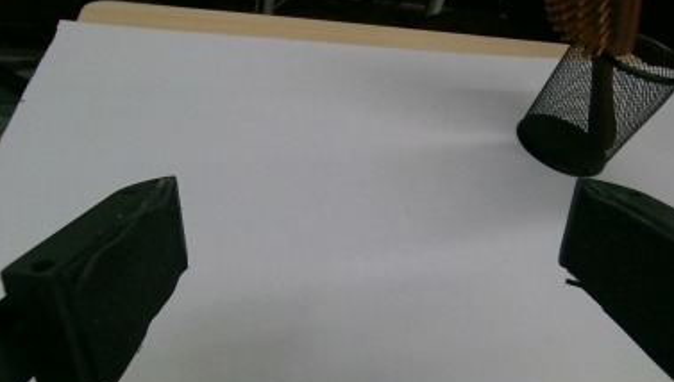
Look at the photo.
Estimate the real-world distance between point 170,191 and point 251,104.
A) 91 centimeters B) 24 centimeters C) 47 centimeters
B)
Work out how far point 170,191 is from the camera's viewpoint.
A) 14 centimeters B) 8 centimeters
B)
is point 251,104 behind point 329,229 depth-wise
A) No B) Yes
B)
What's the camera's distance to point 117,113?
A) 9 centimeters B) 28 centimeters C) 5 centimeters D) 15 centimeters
B)
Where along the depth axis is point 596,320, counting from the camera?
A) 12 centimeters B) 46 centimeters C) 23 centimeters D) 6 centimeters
C)
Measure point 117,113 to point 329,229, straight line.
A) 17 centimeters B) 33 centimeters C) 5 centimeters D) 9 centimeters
A)
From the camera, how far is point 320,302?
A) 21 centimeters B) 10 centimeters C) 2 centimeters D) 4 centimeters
A)
